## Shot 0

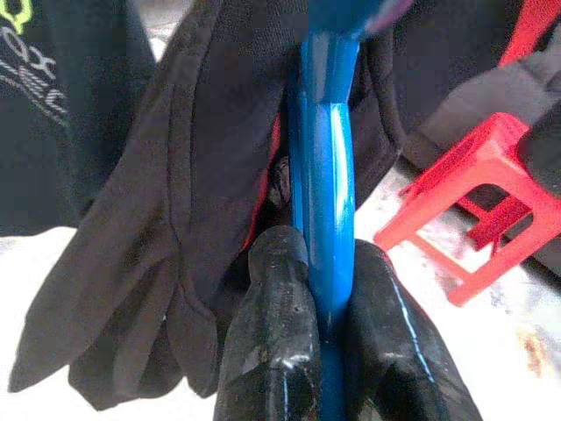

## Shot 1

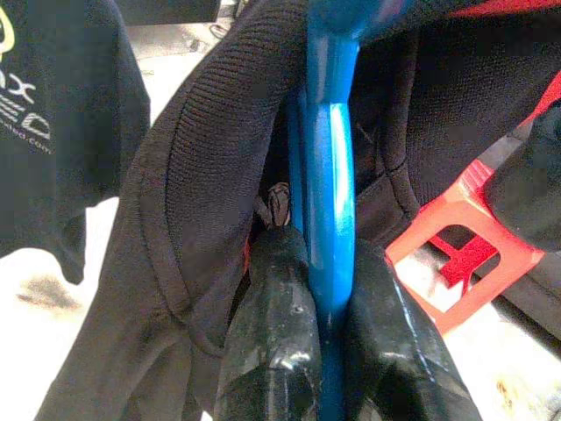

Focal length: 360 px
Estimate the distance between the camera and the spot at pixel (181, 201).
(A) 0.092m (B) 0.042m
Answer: A
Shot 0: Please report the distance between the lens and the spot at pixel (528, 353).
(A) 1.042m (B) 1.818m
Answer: A
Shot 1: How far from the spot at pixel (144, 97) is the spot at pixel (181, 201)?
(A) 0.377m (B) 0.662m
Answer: A
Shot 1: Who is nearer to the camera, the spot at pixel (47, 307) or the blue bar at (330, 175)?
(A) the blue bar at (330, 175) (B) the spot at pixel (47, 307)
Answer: A
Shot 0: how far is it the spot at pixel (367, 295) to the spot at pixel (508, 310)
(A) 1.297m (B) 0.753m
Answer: A
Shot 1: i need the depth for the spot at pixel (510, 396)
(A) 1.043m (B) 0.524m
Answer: A
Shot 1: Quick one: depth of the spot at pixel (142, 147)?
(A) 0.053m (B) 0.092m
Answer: B
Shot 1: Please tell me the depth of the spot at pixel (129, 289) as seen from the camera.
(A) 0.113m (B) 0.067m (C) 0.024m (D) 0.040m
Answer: A
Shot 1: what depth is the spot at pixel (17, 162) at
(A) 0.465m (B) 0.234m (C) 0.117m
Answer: A
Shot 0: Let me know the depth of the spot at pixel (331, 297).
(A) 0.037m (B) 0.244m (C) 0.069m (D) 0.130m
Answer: C
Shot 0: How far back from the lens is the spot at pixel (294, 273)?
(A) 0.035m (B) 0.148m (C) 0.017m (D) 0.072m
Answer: D
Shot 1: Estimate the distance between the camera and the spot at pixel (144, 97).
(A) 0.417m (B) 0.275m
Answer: A
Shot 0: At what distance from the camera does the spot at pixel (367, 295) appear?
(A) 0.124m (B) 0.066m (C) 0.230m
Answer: B
